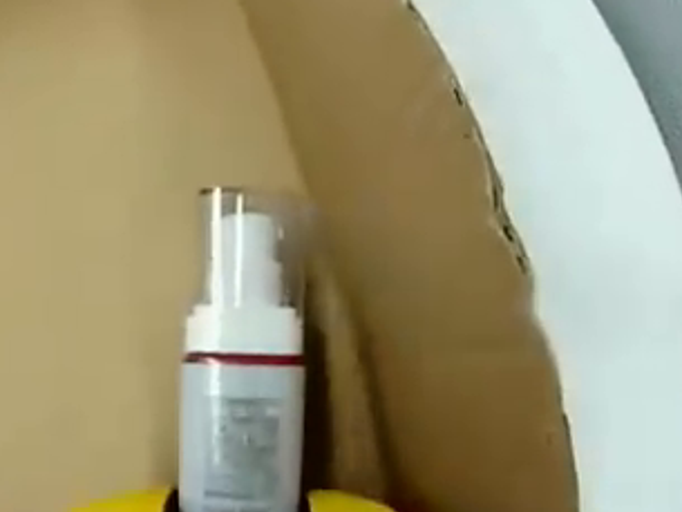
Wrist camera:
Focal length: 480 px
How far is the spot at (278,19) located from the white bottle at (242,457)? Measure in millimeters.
108 mm.
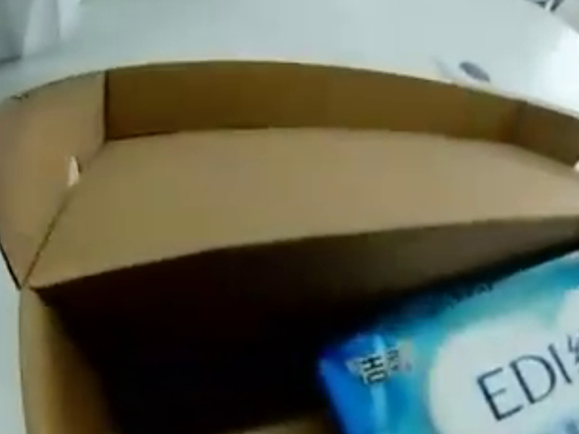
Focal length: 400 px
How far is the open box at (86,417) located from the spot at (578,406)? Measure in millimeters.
157 mm.
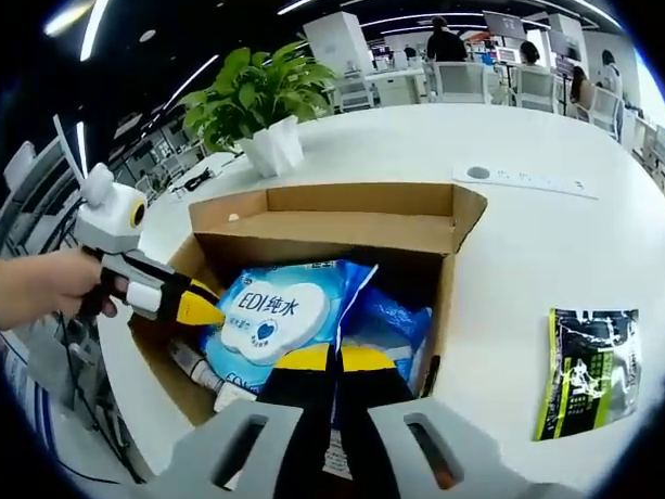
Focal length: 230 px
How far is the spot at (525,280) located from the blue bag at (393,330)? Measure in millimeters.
162 mm.
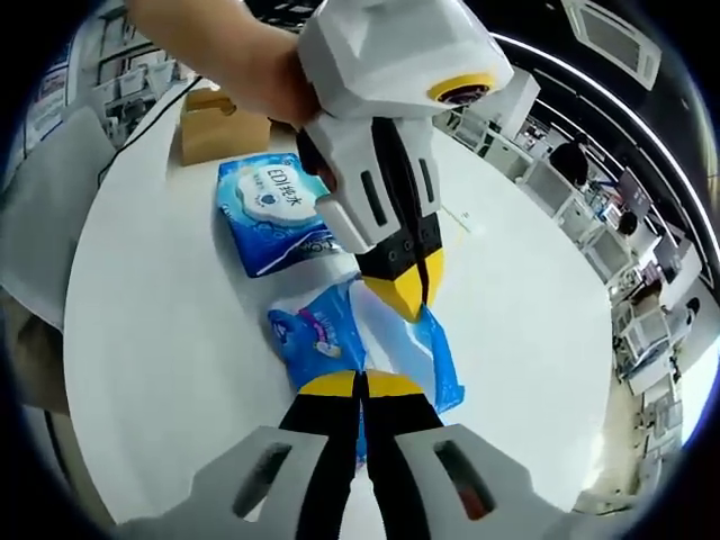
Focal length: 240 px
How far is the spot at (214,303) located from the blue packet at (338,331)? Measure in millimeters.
119 mm.
